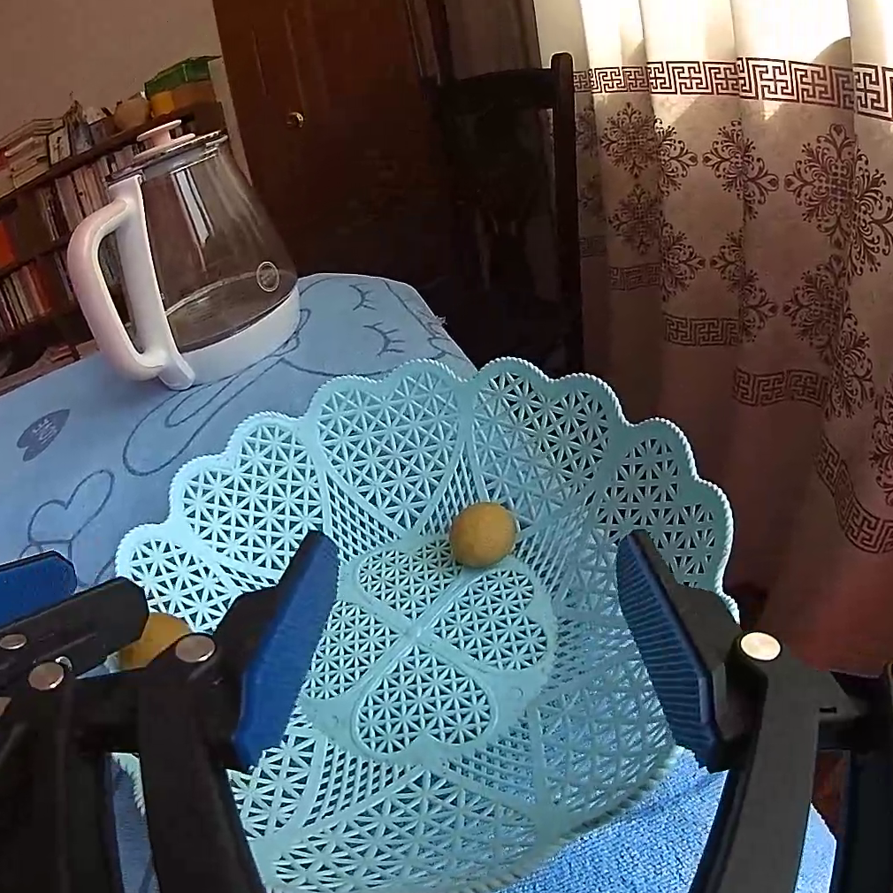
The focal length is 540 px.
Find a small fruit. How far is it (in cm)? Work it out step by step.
Location: (483, 531)
Endpoints: (448, 535), (517, 535)
Apparent size = 517 − 448 = 69 px
Physical size ≈ 2.7 cm
Depth = focal length × physical size ÷ apparent size = 540 × 2.7 ÷ 69 = 21.1 cm
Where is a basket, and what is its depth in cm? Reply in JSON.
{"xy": [389, 443], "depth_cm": 25.1}
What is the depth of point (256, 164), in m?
1.73
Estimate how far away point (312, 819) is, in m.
0.12
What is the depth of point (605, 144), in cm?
91.9
